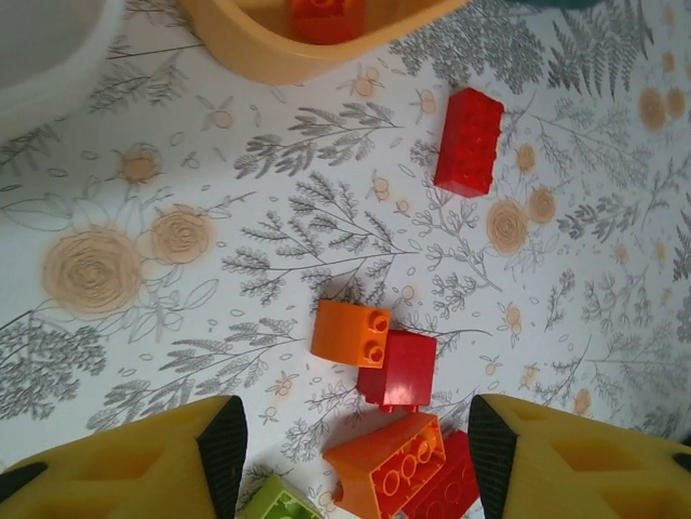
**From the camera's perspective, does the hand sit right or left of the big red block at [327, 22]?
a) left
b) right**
b) right

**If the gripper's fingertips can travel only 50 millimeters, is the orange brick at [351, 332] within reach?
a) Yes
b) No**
b) No

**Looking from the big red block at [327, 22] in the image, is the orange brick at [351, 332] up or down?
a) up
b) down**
b) down

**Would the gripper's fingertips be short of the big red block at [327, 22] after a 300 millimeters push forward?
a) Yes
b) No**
b) No

